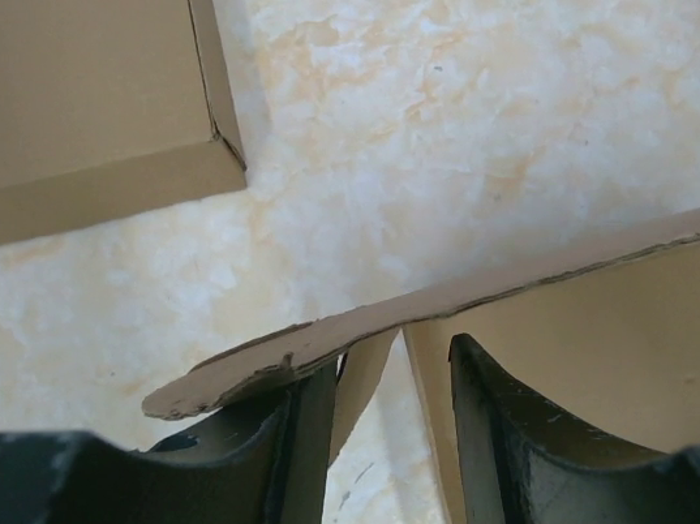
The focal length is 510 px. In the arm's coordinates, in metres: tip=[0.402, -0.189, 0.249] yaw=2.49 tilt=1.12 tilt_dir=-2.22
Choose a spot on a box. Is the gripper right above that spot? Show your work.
Box: pixel (104, 119)
Going straight down, the gripper lands at: (408, 385)
Gap right in the image ≈ -0.202 m
Gap up in the image ≈ 0.172 m
Image right, in the arm's axes = (cos(yaw), sin(yaw)) = (cos(2.49), sin(2.49)) = (-0.795, 0.606)
Image up, in the arm's axes = (-sin(yaw), cos(yaw)) = (-0.606, -0.795)
Move = gap right * image right + gap up * image up = -0.202 * (-0.795, 0.606) + 0.172 * (-0.606, -0.795) = (0.056, -0.259) m
New position = tip + move = (0.402, -0.189) + (0.056, -0.259) = (0.458, -0.448) m
Distance to move = sqrt(0.056^2 + (-0.259)^2) = 0.265 m
Lined up (within 0.02 m)? 0.265 >= 0.02, so no
